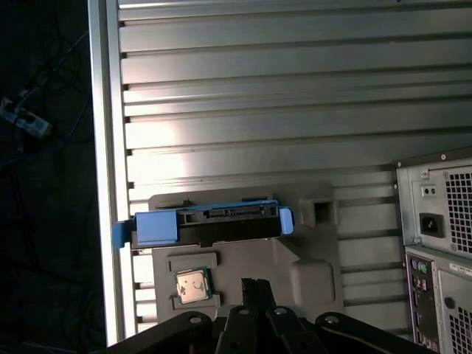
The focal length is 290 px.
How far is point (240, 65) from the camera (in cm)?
35.6
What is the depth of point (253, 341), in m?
0.09
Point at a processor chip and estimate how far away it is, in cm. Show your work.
Pixel: (192, 282)
Edge pixels: (190, 270), (195, 301)
Size in pixels = √((195 − 190)² + (301 − 270)²) = 31 px
Physical size ≈ 3.6 cm
Depth = focal length × physical size / size in pixels = 290 × 3.6 / 31 = 33.7 cm
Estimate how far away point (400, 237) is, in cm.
35.1
